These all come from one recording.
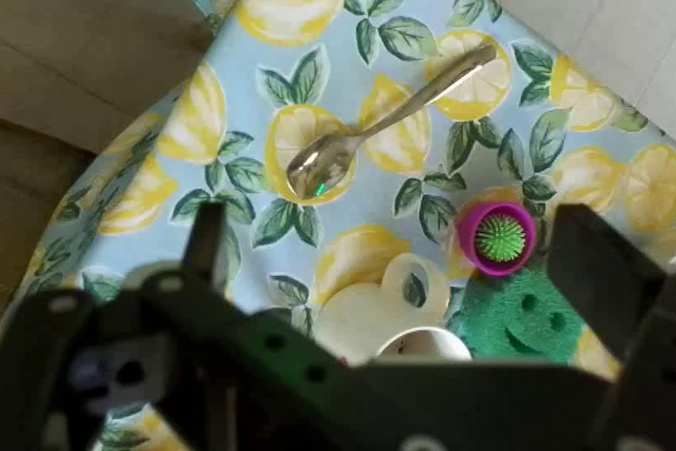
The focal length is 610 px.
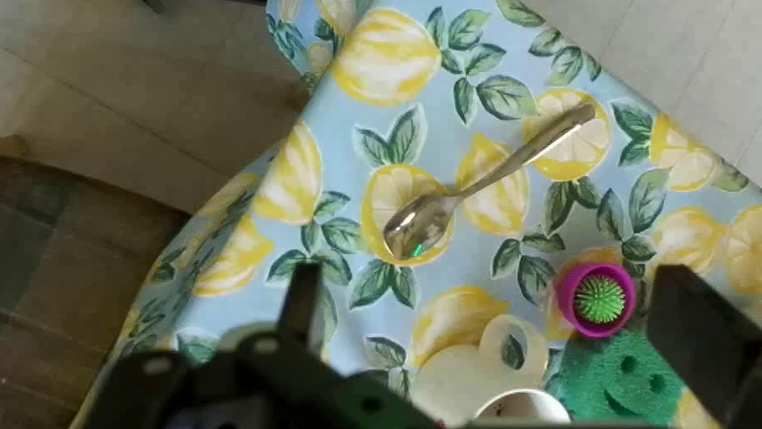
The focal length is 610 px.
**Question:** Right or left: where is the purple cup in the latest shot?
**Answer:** Right

